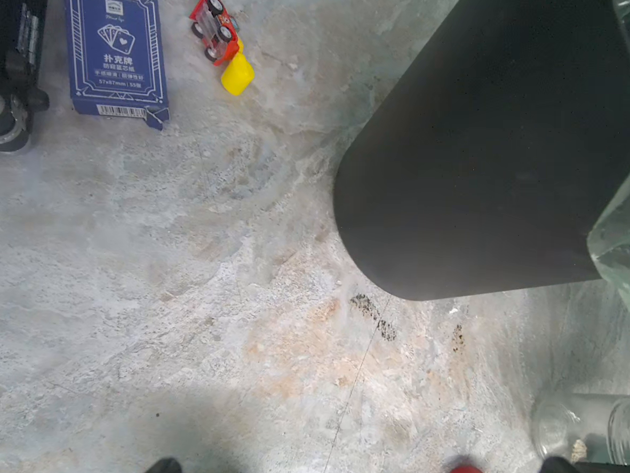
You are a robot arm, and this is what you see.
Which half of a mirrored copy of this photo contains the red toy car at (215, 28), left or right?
right
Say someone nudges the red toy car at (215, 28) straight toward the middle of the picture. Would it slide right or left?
right
